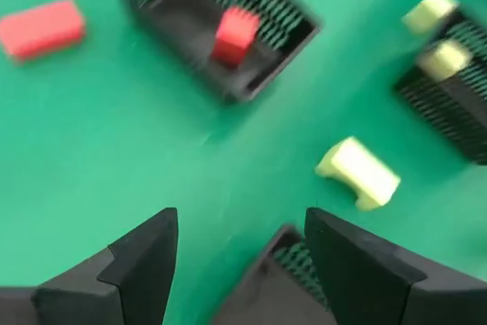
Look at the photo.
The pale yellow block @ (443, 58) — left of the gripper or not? No.
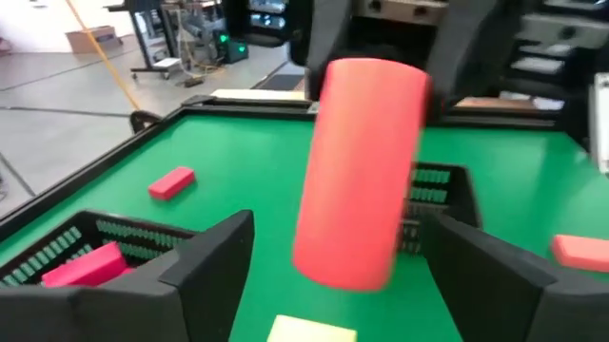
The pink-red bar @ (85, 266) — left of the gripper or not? Yes.
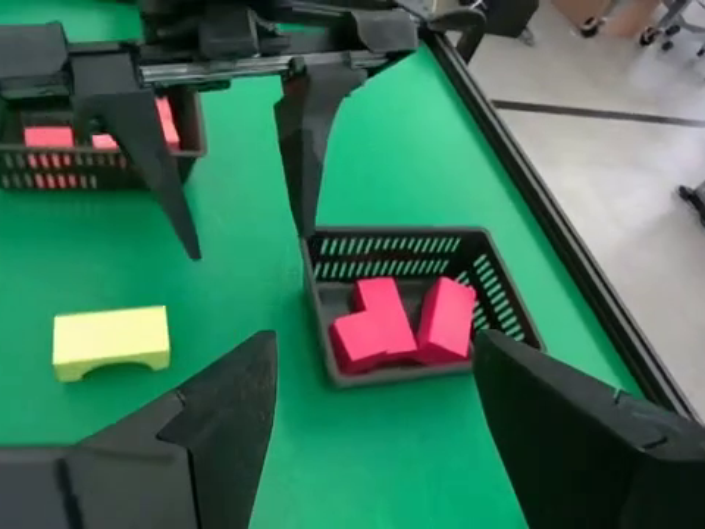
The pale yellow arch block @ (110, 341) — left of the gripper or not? Yes.
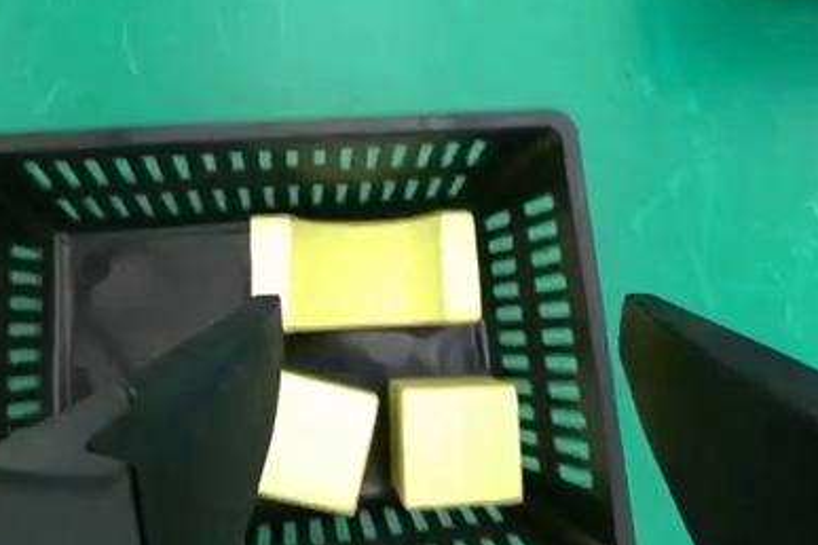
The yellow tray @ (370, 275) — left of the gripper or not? Yes.
